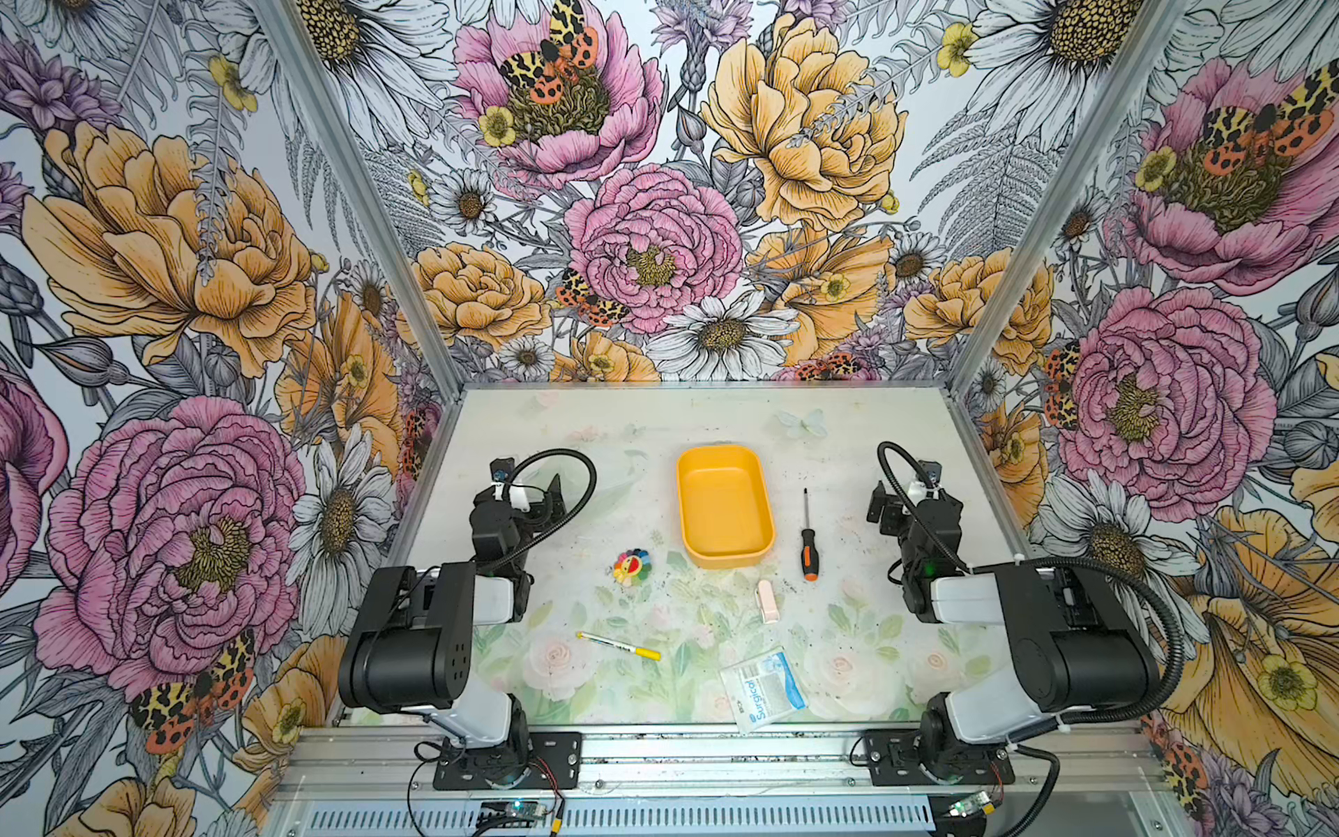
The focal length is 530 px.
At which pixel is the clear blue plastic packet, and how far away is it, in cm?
(761, 688), 81.2 cm
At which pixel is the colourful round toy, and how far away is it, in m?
(632, 568), 0.930 m
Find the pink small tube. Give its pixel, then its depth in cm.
(767, 600), 88.1 cm
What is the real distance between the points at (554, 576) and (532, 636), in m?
0.105
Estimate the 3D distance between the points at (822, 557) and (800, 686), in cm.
23.0
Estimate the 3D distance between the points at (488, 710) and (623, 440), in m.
0.619
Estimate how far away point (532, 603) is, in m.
0.908
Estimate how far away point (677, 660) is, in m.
0.848
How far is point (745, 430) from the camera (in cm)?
115.9
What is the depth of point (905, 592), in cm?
74.9
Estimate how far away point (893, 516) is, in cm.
86.5
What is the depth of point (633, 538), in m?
0.984
